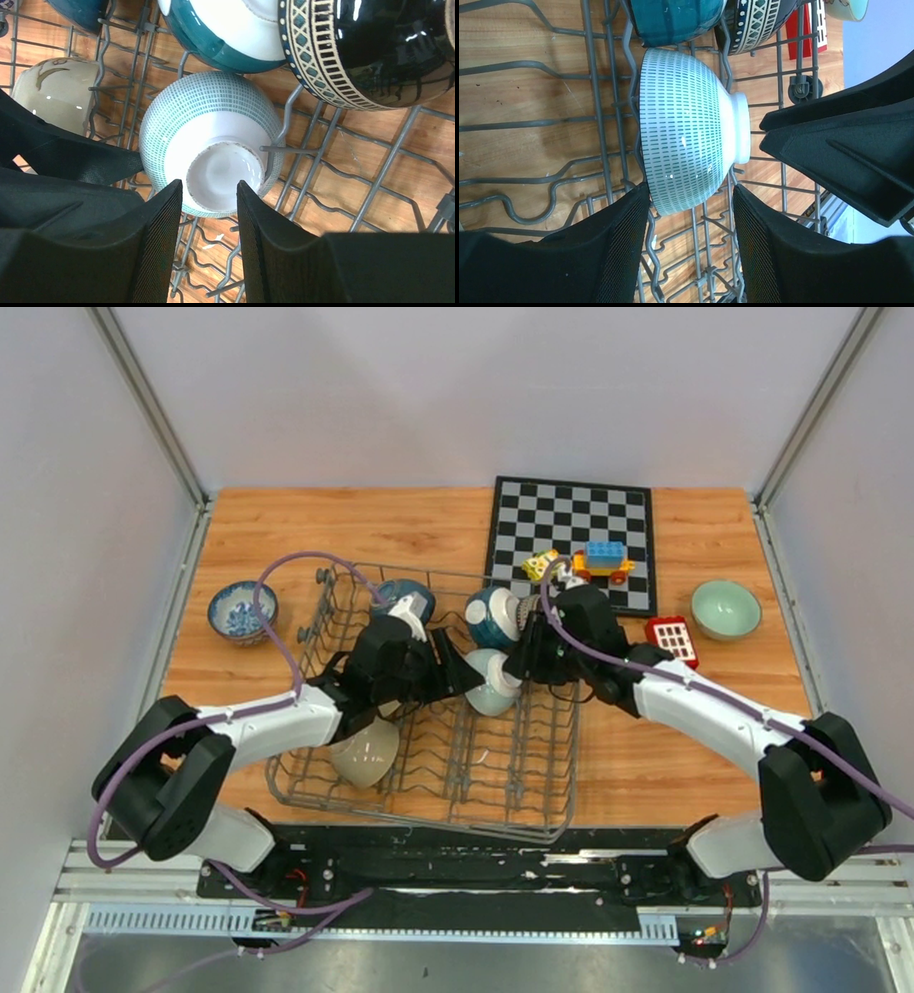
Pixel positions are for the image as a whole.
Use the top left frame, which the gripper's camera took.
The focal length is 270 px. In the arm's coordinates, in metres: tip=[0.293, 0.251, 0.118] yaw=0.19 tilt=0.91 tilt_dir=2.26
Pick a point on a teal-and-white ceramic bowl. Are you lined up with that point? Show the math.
Teal-and-white ceramic bowl: at (227, 32)
Where the gripper would land if lowered straight down: (224, 180)
Error right in the image ~ 0.008 m
Error up in the image ~ 0.081 m
Image right, in the arm's axes = (cos(yaw), sin(yaw)) = (cos(0.19), sin(0.19)) = (0.982, 0.189)
Image up, in the arm's axes = (-sin(yaw), cos(yaw)) = (-0.189, 0.982)
Move = error right * image right + error up * image up = 0.008 * (0.982, 0.189) + 0.081 * (-0.189, 0.982) = (-0.007, 0.081) m
New position = tip + move = (0.293, 0.251) + (-0.007, 0.081) = (0.286, 0.332) m
Distance to move = sqrt((-0.007)**2 + 0.081**2) = 0.081 m
Lined up (within 0.02 m)? 0.081 >= 0.02, so no
